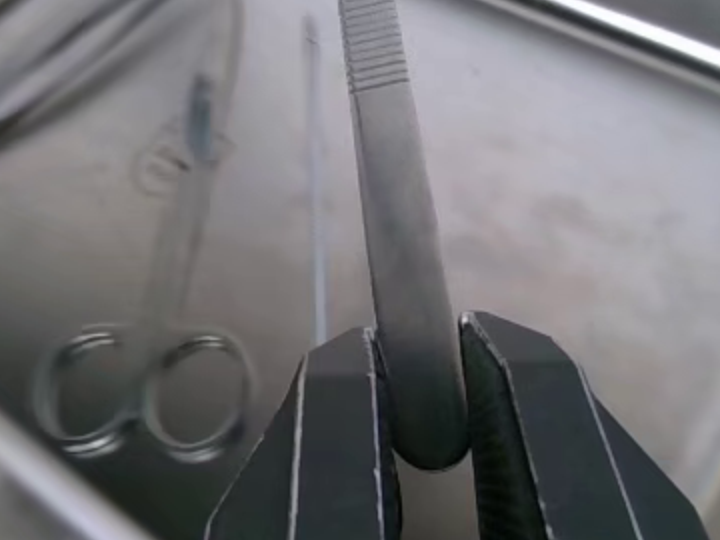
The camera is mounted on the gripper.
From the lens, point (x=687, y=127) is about 7.0 inches away.
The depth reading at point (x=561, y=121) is 7.2 inches.
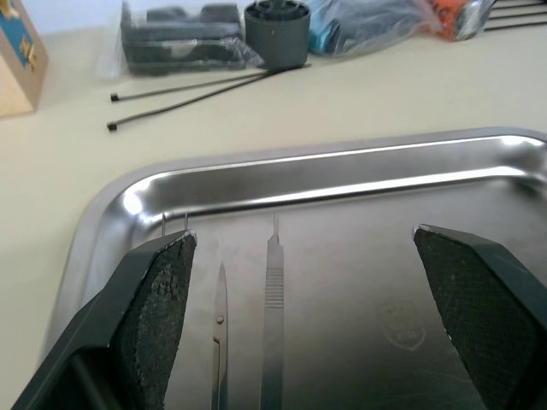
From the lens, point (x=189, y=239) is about 3.8 inches away.
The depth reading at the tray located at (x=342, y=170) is 8.6 inches.
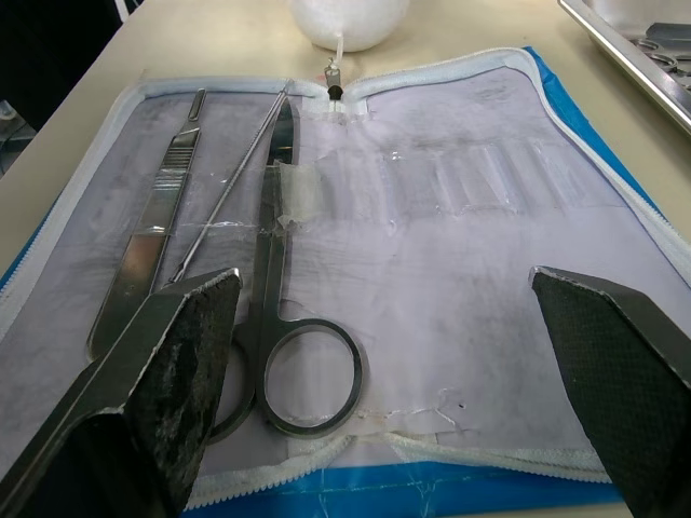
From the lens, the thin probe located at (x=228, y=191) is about 5.3 inches away.
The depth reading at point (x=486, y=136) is 5.9 inches.
